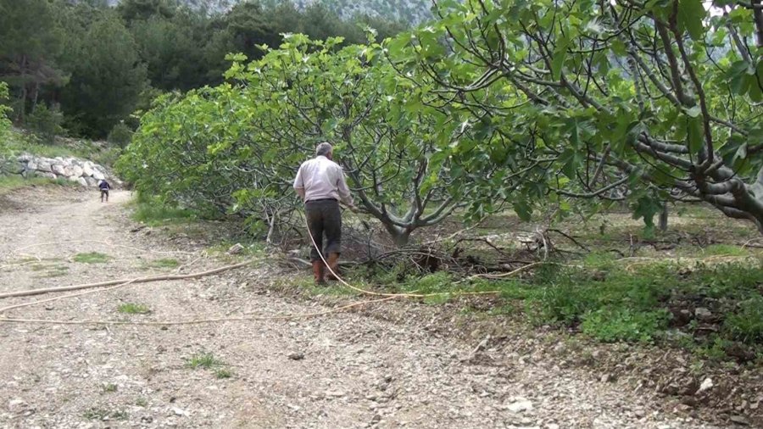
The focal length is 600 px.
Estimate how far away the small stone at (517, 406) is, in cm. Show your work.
Opposite edges: (506, 407), (532, 404)
Real span: about 14.6 cm
Apparent span = sqrt((532 - 506)^2 + (407 - 404)^2) = 26 px
Depth = focal length * real span / apparent span = 600 * 14.6 / 26 = 336.9 cm
